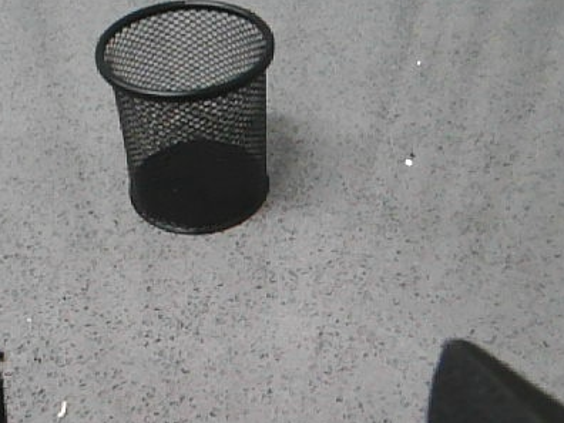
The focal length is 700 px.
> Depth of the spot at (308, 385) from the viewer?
Roughly 31.6 cm.
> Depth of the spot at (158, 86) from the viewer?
Roughly 37.0 cm.
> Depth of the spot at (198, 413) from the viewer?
Roughly 30.4 cm.
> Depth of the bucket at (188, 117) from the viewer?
Roughly 32.6 cm.
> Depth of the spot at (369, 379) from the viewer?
Roughly 31.9 cm.
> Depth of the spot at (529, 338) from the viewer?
Roughly 33.7 cm.
